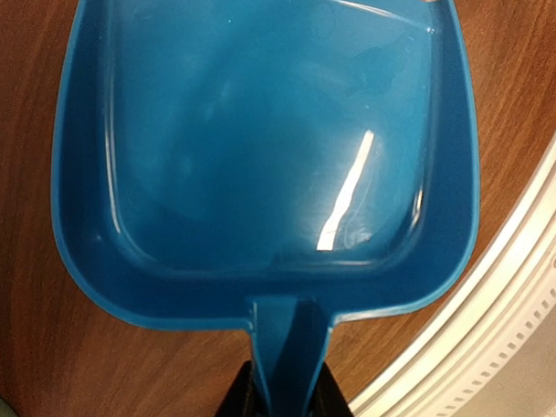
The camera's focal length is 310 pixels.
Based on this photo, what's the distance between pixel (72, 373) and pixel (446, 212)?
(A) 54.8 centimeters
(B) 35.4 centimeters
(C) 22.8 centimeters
(C) 22.8 centimeters
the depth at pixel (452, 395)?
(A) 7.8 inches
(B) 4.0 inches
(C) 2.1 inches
(A) 7.8 inches
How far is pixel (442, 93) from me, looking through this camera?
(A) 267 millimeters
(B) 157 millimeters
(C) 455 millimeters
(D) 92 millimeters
(D) 92 millimeters
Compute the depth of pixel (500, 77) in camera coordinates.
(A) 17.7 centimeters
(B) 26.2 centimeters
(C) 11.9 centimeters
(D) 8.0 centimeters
(C) 11.9 centimeters
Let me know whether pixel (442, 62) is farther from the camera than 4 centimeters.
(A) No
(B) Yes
(B) Yes
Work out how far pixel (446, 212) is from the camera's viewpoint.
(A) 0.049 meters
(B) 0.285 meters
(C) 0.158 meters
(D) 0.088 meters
(D) 0.088 meters
